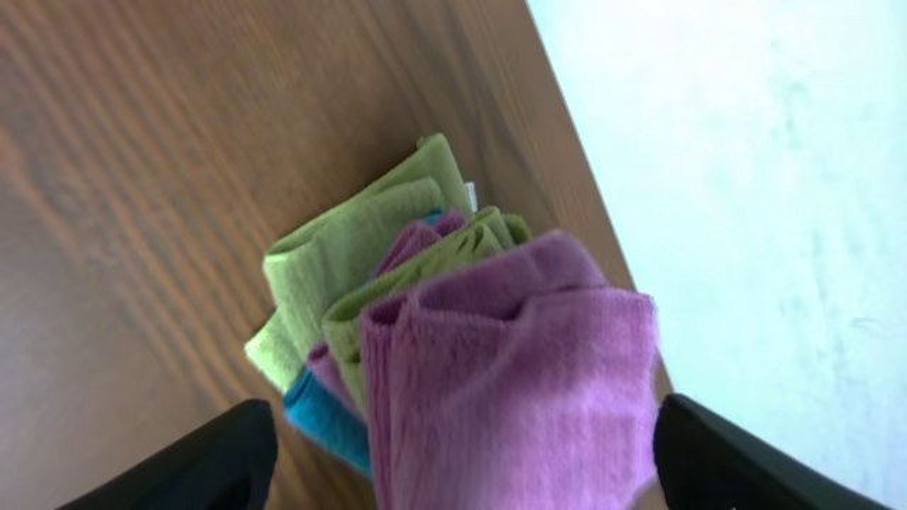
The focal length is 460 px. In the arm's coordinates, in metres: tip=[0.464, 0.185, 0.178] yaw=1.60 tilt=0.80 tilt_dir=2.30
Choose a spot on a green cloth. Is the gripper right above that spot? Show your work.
Green cloth: at (322, 259)
Going straight down, the gripper lands at: (236, 324)
Gap right in the picture ≈ 0.033 m
Gap up in the picture ≈ 0.034 m
Picture right, in the arm's axes = (cos(yaw), sin(yaw)) = (cos(1.60), sin(1.60)) = (-0.029, 1.000)
Picture up, in the arm's axes = (-sin(yaw), cos(yaw)) = (-1.000, -0.029)
Move = gap right * picture right + gap up * picture up = 0.033 * (-0.029, 1.000) + 0.034 * (-1.000, -0.029) = (-0.035, 0.032) m
New position = tip + move = (0.464, 0.185) + (-0.035, 0.032) = (0.429, 0.217) m
Distance to move = sqrt((-0.035)^2 + 0.032^2) = 0.047 m
Lined up (within 0.02 m)? 0.047 >= 0.02, so no
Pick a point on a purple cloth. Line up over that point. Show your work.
Purple cloth: at (420, 234)
Going straight down, the gripper lands at: (236, 324)
Gap right in the picture ≈ 0.066 m
Gap up in the picture ≈ 0.047 m
Picture right, in the arm's axes = (cos(yaw), sin(yaw)) = (cos(1.60), sin(1.60)) = (-0.029, 1.000)
Picture up, in the arm's axes = (-sin(yaw), cos(yaw)) = (-1.000, -0.029)
Move = gap right * picture right + gap up * picture up = 0.066 * (-0.029, 1.000) + 0.047 * (-1.000, -0.029) = (-0.049, 0.065) m
New position = tip + move = (0.464, 0.185) + (-0.049, 0.065) = (0.415, 0.250) m
Distance to move = sqrt((-0.049)^2 + 0.065^2) = 0.081 m
Lined up before the move (within 0.02 m)? 0.081 >= 0.02, so no
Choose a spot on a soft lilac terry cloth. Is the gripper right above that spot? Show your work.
Soft lilac terry cloth: at (508, 352)
Going straight down, the gripper lands at: (236, 324)
Gap right in the picture ≈ 0.057 m
Gap up in the picture ≈ 0.001 m
Picture right, in the arm's axes = (cos(yaw), sin(yaw)) = (cos(1.60), sin(1.60)) = (-0.029, 1.000)
Picture up, in the arm's axes = (-sin(yaw), cos(yaw)) = (-1.000, -0.029)
Move = gap right * picture right + gap up * picture up = 0.057 * (-0.029, 1.000) + 0.001 * (-1.000, -0.029) = (-0.003, 0.057) m
New position = tip + move = (0.464, 0.185) + (-0.003, 0.057) = (0.461, 0.242) m
Distance to move = sqrt((-0.003)^2 + 0.057^2) = 0.057 m
Lined up (within 0.02 m)? 0.057 >= 0.02, so no
